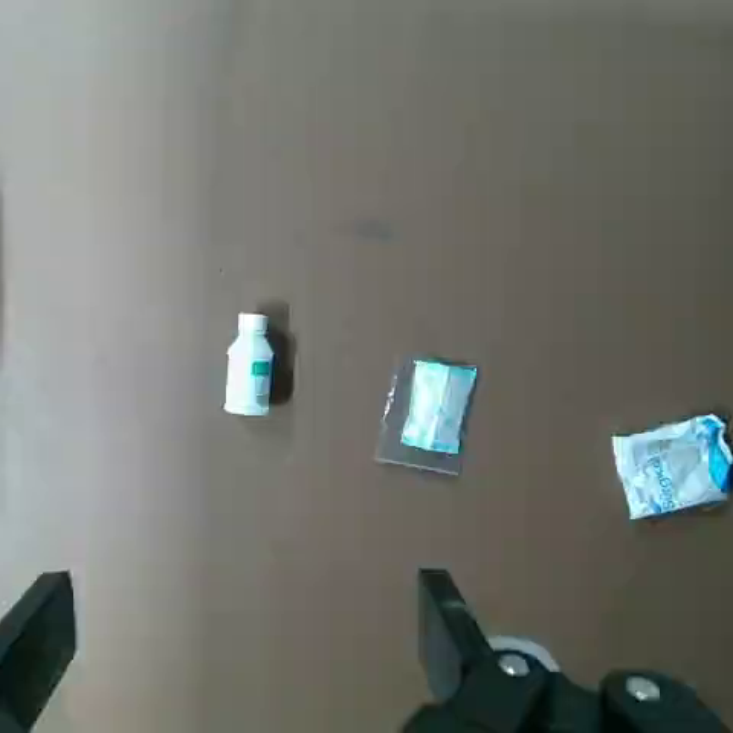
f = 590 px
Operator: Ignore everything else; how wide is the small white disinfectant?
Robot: 4.4 cm.
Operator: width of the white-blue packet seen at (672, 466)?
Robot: 11.1 cm.
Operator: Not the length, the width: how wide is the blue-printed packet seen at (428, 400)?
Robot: 8.5 cm.
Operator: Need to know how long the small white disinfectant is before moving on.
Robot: 10.1 cm.
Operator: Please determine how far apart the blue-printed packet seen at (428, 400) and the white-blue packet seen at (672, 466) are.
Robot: 25.9 cm.
